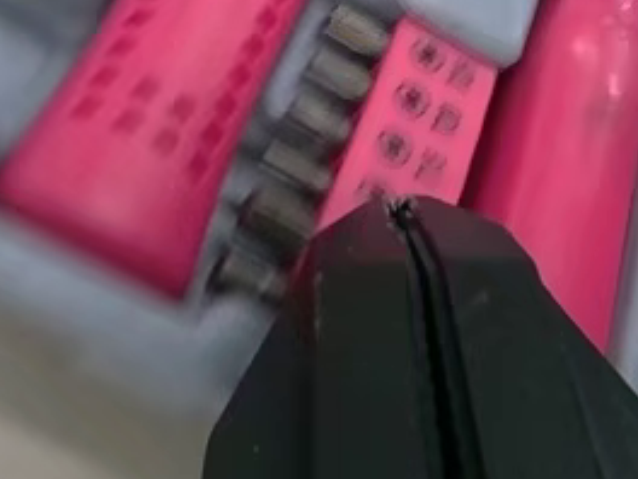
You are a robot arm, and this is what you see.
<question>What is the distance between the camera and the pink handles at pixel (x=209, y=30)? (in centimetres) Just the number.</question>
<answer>11</answer>
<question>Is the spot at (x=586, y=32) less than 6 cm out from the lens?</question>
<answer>Nope</answer>
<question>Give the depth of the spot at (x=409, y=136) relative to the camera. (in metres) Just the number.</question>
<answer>0.12</answer>
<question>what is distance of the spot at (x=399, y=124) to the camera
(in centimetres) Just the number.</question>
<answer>12</answer>
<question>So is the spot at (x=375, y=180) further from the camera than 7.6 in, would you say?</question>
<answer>Nope</answer>
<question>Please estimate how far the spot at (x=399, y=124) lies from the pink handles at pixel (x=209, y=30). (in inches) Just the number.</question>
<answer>1</answer>
